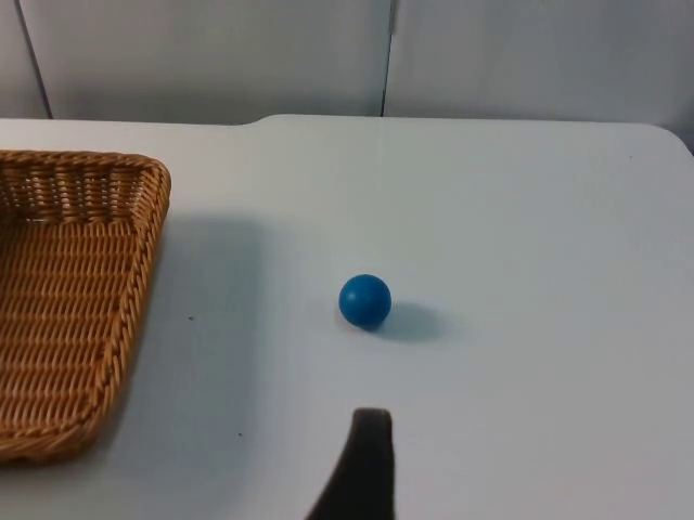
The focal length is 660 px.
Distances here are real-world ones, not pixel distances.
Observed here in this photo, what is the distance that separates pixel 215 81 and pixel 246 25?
0.270ft

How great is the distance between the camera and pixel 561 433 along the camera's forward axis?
1.592 feet

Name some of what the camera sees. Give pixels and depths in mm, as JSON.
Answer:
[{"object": "ball", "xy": [364, 300], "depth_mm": 524}]

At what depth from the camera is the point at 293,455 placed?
46.1 cm

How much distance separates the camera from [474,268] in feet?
2.007

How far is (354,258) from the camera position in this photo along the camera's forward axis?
613mm

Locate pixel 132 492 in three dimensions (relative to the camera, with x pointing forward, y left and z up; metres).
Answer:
(0.435, 0.139, -0.140)

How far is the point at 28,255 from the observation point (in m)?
0.580

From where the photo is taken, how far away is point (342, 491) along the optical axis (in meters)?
0.088

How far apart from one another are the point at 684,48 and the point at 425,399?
0.564 meters

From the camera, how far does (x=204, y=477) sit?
446 millimetres

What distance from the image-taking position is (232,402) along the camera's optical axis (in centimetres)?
49.0

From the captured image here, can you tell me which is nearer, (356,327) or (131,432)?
(131,432)

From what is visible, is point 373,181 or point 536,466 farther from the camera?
point 373,181

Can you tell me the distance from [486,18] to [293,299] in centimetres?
41.1

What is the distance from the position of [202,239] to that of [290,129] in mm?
215

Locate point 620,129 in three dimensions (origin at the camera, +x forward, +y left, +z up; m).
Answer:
(0.809, -0.333, 0.182)

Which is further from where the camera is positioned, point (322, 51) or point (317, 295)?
point (322, 51)
